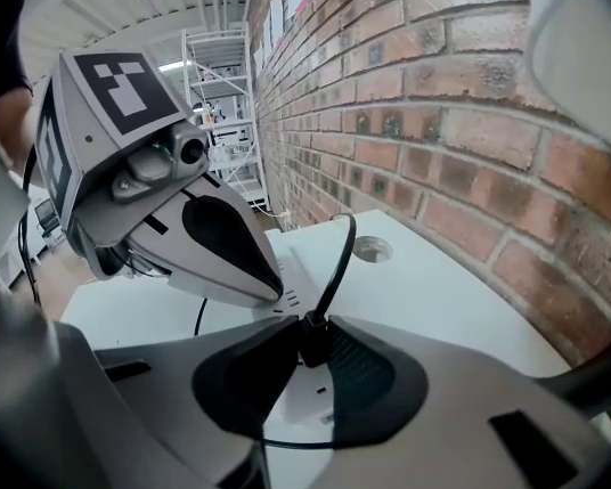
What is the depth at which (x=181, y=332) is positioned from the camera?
141mm

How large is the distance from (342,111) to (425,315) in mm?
402

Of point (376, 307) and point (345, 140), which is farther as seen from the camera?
point (345, 140)

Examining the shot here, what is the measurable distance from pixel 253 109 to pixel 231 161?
55.6cm

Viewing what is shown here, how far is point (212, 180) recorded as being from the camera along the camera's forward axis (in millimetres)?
123

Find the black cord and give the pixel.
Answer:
[343, 262]

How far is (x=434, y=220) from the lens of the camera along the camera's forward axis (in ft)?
0.676

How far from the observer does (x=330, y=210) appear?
0.518m

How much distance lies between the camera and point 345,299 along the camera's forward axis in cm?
16.7

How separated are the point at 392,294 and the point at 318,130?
0.471 m

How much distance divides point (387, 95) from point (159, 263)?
341mm

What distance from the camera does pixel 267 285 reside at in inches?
4.65

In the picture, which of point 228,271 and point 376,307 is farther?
point 376,307

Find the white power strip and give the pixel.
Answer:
[292, 284]

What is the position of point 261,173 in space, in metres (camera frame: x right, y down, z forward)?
(-0.458, -0.720, 1.649)

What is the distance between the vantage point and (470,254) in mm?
166

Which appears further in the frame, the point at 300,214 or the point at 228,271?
the point at 300,214

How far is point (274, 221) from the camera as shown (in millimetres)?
1718

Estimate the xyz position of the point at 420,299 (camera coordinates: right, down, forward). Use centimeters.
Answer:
(11.7, 5.9, 15.4)
